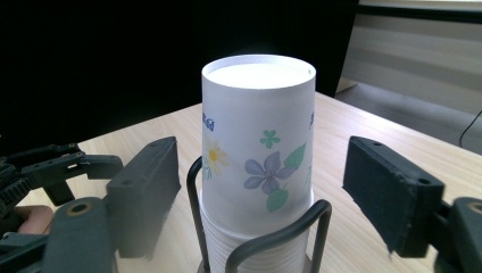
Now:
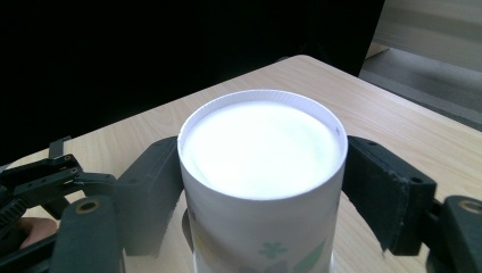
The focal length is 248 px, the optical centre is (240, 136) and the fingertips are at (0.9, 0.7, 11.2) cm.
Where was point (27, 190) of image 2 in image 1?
[34, 170]
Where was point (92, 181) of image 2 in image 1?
[98, 160]
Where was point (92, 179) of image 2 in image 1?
[97, 159]
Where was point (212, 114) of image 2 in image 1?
[215, 71]
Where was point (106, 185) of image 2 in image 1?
[111, 165]
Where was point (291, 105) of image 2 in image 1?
[277, 67]
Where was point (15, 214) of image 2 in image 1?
[21, 192]
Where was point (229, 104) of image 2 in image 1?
[227, 65]
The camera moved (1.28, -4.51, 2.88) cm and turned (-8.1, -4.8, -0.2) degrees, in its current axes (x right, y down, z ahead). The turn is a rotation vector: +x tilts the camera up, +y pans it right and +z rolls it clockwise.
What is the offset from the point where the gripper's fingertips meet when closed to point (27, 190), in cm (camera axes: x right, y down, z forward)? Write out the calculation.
Match in image 1: (34, 170)
Lens distortion: small
With the camera's turn undone = (34, 170) rotated by (8.1, 4.8, 0.2) degrees = (68, 133)
Shift in y = 133 − 190 = -57 px
Pixels from centre = 133 − 136 = -3 px
Depth = (focal length × move down − pixels from centre × move ahead) ÷ shift = (248 × (-4.51) − (-3) × 2.88) ÷ (-57) = (-1118.48 − (-8.64)) ÷ (-57) = -1109.84 ÷ (-57) = 19.5 cm
Right of the camera ≈ -16.9 cm
Down from the camera ≈ 4.3 cm
From the fingertips = (right, down, depth) − fingertips = (-16.9, 4.3, 19.5) − (0.9, 0.7, 11.2) = (-17.8, 3.6, 8.3) cm
Would the fingertips close on that exact spot? no
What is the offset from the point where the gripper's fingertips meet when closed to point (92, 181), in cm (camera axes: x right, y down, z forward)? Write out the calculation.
Match in image 1: (98, 160)
Lens distortion: small
With the camera's turn undone = (98, 160) rotated by (8.1, 4.8, 0.2) degrees = (125, 124)
Shift in y = 124 − 181 = -57 px
Pixels from centre = 124 − 136 = -12 px
Depth = (focal length × move down − pixels from centre × move ahead) ÷ shift = (248 × (-4.51) − (-12) × 2.88) ÷ (-57) = (-1118.48 − (-34.56)) ÷ (-57) = -1083.92 ÷ (-57) = 19.0 cm
Right of the camera = (x − centre x) × depth ÷ focal length = (92 − 240) × 19.0 ÷ 248 = -11.3 cm
Down from the camera = (y − centre y) × depth ÷ focal length = (181 − 136) × 19.0 ÷ 248 = 3.4 cm
From the fingertips = (right, down, depth) − fingertips = (-11.3, 3.4, 19.0) − (0.9, 0.7, 11.2) = (-12.2, 2.7, 7.8) cm
Would the fingertips close on that exact spot? no
